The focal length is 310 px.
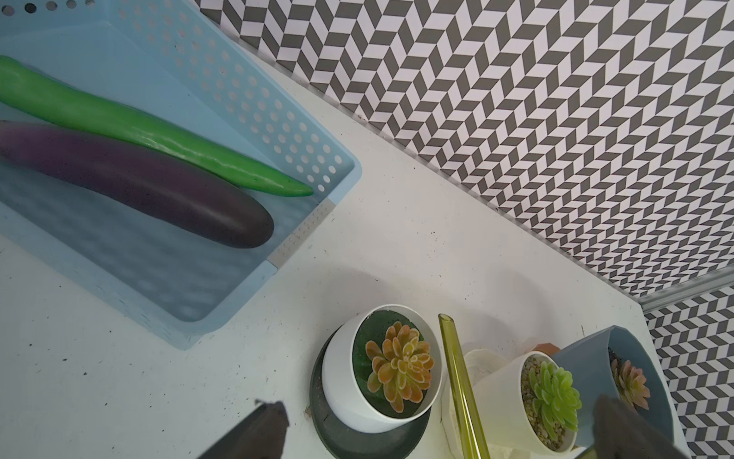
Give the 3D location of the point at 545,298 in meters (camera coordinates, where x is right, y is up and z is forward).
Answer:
(0.338, -0.122, 0.544)

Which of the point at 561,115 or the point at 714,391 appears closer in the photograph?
the point at 561,115

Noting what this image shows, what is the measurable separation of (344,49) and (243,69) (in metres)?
0.164

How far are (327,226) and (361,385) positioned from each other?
0.605 feet

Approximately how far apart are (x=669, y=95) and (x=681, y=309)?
0.656m

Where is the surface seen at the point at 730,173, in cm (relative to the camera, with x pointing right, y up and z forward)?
(65.0, 9.6, 46.8)

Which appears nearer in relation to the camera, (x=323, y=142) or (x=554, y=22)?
(x=323, y=142)

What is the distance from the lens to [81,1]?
0.352 meters

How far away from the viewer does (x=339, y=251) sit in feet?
1.253

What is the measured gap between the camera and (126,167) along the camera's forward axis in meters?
0.272

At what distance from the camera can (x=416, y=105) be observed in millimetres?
483

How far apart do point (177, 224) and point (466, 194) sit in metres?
0.448

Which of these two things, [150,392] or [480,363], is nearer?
[150,392]

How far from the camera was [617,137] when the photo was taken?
0.462m

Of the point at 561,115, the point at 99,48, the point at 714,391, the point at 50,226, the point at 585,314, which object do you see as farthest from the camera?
the point at 714,391

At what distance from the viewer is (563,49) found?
38.8 cm

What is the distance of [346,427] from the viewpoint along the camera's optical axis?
287 mm

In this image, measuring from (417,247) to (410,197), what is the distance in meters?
0.083

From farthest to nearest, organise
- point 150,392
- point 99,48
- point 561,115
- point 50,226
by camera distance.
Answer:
point 561,115 → point 99,48 → point 50,226 → point 150,392

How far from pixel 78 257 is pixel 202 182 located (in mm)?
105

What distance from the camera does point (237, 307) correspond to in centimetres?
22.2

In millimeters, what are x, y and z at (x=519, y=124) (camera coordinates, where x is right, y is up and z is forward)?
(250, 160, 477)

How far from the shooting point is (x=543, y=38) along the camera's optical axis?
15.09 inches
